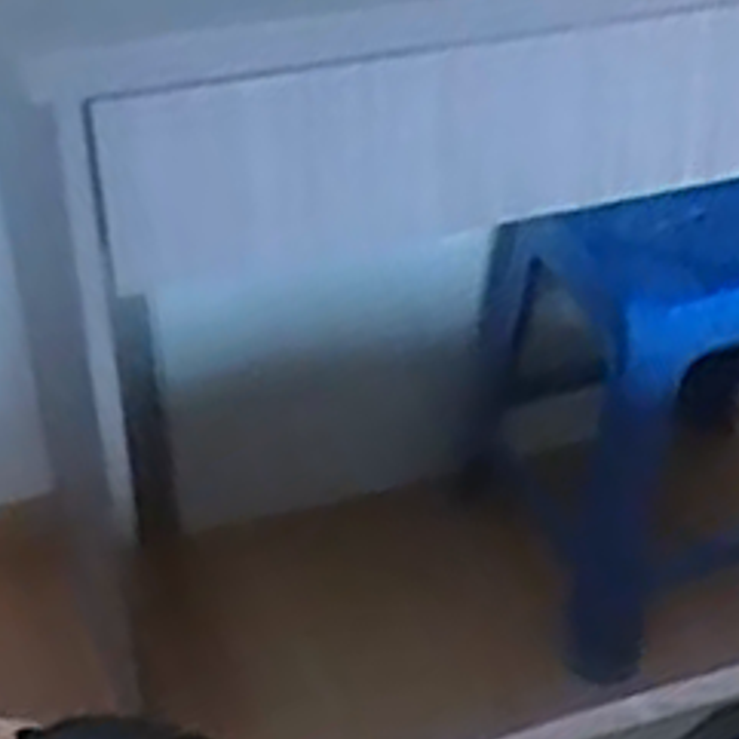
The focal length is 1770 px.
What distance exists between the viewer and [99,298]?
1371 millimetres

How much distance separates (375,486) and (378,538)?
67 mm

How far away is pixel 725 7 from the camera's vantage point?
4.381 ft

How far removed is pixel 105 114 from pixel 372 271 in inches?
10.95

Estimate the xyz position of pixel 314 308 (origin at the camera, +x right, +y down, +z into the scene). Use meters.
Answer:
(-0.043, -0.048, 1.465)

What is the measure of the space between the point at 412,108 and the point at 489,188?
0.101m

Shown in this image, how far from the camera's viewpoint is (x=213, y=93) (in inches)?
48.76

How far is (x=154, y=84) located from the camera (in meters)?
1.217

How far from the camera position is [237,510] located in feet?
6.784

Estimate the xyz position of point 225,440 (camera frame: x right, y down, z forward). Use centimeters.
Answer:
(-16.0, 8.0, 202.0)

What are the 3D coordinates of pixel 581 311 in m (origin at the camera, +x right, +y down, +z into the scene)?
(0.228, -0.063, 1.921)

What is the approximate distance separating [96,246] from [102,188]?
64 millimetres

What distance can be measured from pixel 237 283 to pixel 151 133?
0.172 meters

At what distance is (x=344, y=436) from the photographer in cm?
202.6

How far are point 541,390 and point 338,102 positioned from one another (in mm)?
774

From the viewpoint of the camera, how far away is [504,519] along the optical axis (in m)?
2.059

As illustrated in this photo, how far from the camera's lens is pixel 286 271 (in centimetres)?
139.2

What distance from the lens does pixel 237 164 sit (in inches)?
50.95
